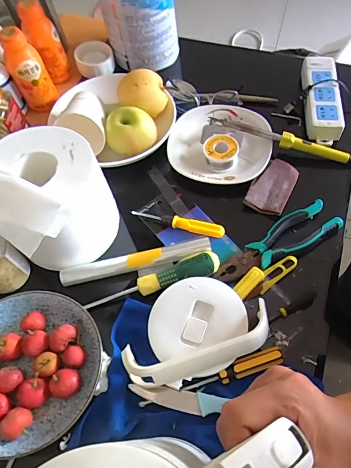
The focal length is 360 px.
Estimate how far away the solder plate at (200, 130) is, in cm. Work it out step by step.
Edges: (167, 145), (273, 145)
Physical size ~ 17.2 cm
Size in the image = 273 - 167 = 106 px
Depth = focal length * physical size / size in the image = 360 * 17.2 / 106 = 58.4 cm
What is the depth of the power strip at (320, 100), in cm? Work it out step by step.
Edges: (318, 56), (327, 144)
Physical size ~ 15.1 cm
Size in the image = sqrt((327 - 318)**2 + (144 - 56)**2) = 88 px
Depth = focal length * physical size / size in the image = 360 * 15.1 / 88 = 61.8 cm
